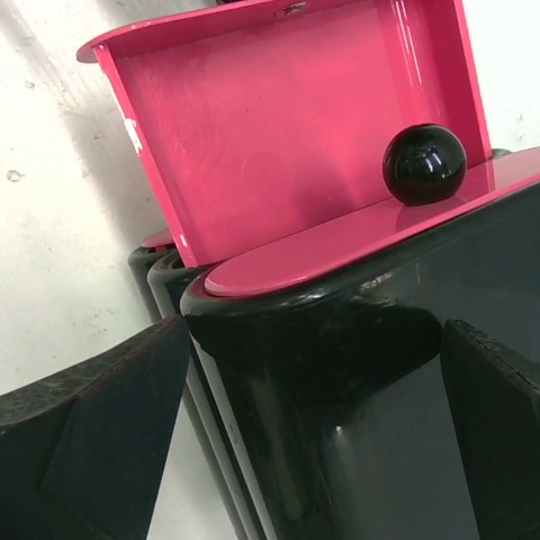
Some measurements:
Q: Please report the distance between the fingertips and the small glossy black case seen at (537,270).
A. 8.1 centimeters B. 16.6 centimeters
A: A
